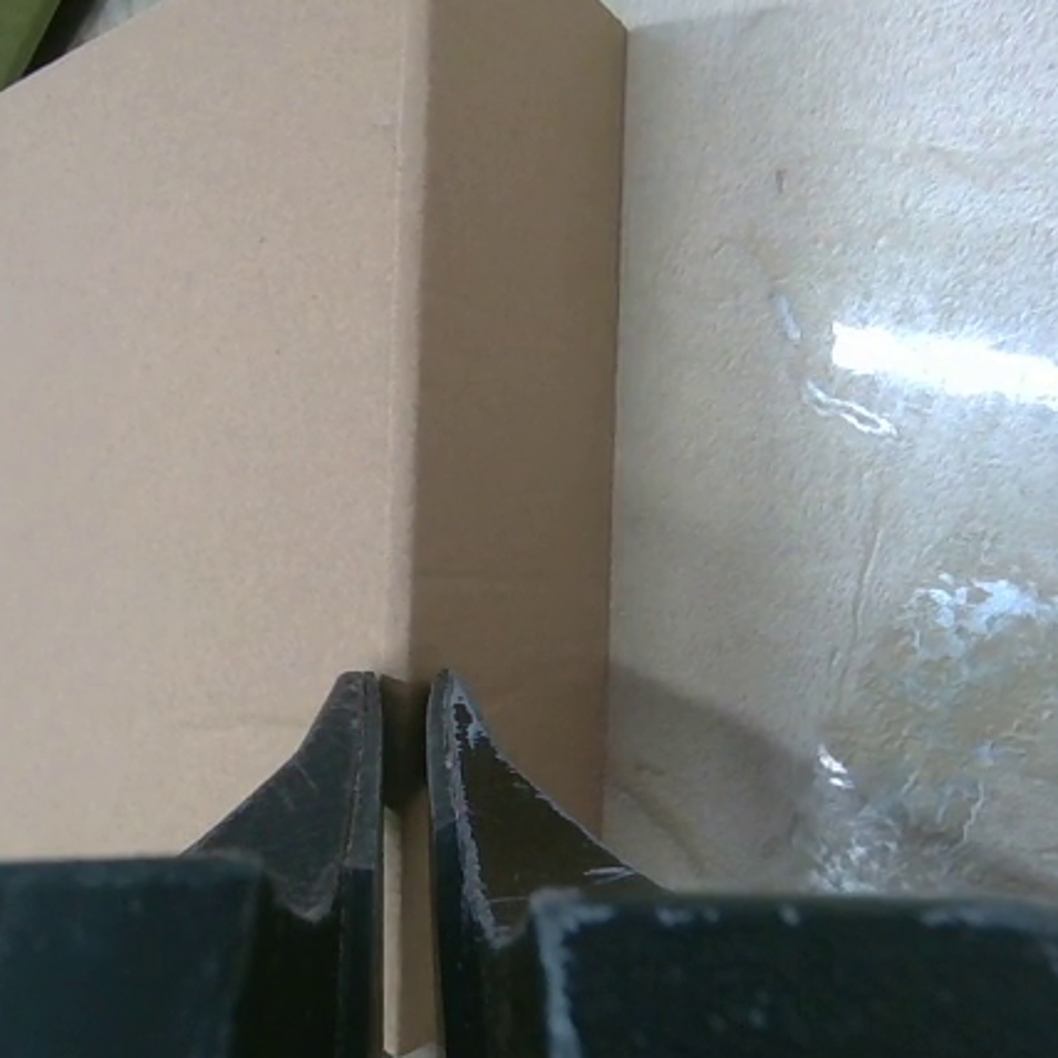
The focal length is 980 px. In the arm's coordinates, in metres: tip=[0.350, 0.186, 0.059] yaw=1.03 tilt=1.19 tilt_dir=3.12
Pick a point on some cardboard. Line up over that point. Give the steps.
Cardboard: at (206, 377)
Spot straight below the gripper: (541, 689)
Gap right in the image ≈ -0.037 m
Gap up in the image ≈ 0.055 m
Image right, in the arm's axes = (cos(yaw), sin(yaw)) = (cos(1.03), sin(1.03)) = (0.515, 0.857)
Image up, in the arm's axes = (-sin(yaw), cos(yaw)) = (-0.857, 0.515)
Move = gap right × image right + gap up × image up = -0.037 × (0.515, 0.857) + 0.055 × (-0.857, 0.515) = (-0.066, -0.003) m
New position = tip + move = (0.350, 0.186) + (-0.066, -0.003) = (0.284, 0.183) m
Length of the move = √((-0.066)² + (-0.003)²) = 0.066 m
Lined up already (within 0.02 m)? 0.066 ≥ 0.02, so no
